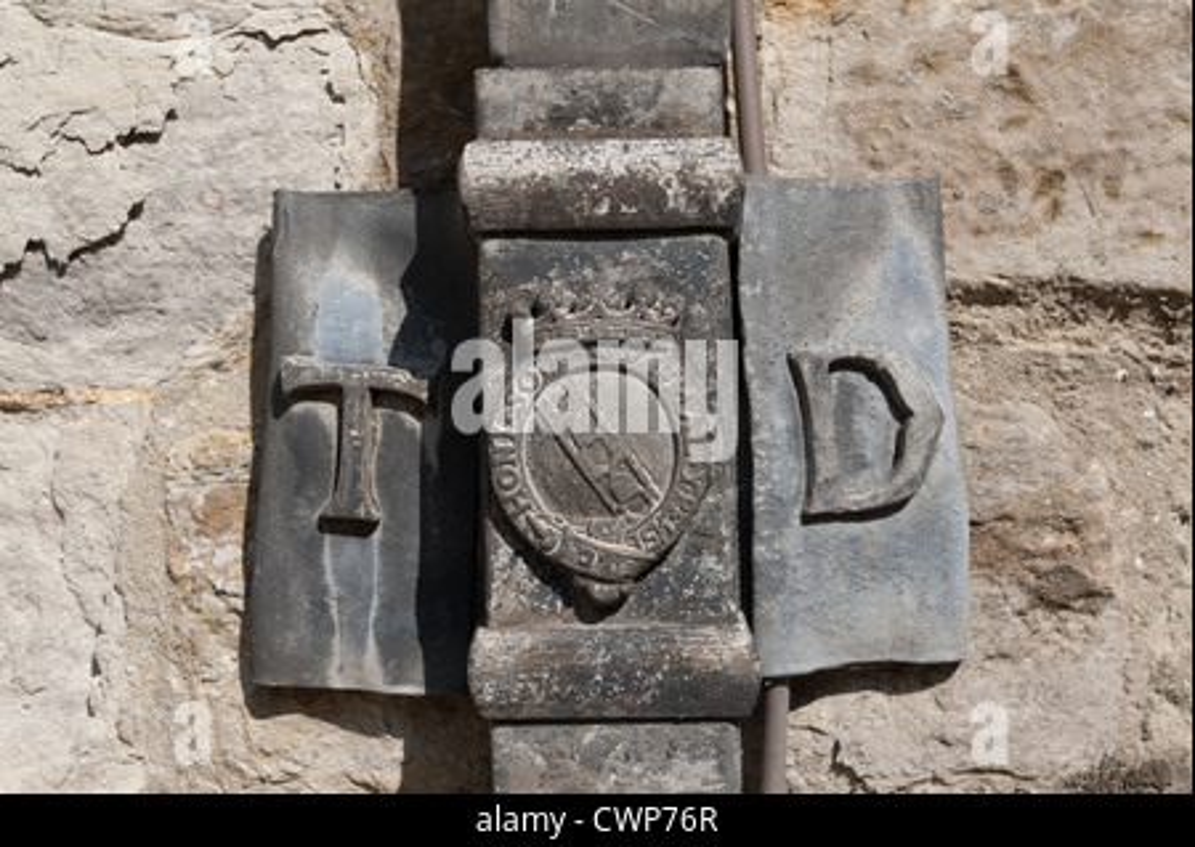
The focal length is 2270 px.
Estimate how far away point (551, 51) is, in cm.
93.8
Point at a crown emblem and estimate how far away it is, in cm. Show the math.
Pixel: (609, 317)
Edges: (535, 317), (683, 314)
Size in pixels = √((683 - 535)² + (317 - 314)²) = 148 px
Real size ≈ 6.0 cm
Distance = focal length × real size / size in pixels = 2270 × 6.0 / 148 = 92.0 cm
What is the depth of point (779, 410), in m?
0.980
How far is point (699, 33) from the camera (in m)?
0.937
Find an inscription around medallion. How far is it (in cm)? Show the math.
Pixel: (601, 447)
Edges: (596, 601), (612, 296)
Size in pixels = √((612 - 596)² + (601 - 296)²) = 305 px
Real size ≈ 12.4 cm
Distance = focal length × real size / size in pixels = 2270 × 12.4 / 305 = 92.3 cm
